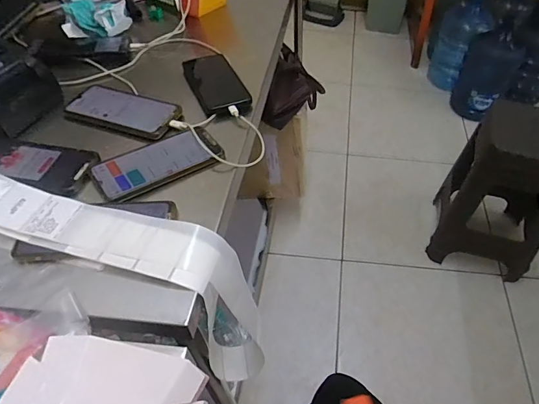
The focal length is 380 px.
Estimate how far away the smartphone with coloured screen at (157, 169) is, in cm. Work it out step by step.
Opposite edges: (96, 187), (216, 141)
Physical span ≈ 18.2 cm
Span in pixels = √((216 − 96)² + (187 − 141)²) = 129 px
Distance = focal length × physical span / span in pixels = 380 × 18.2 / 129 = 53.6 cm
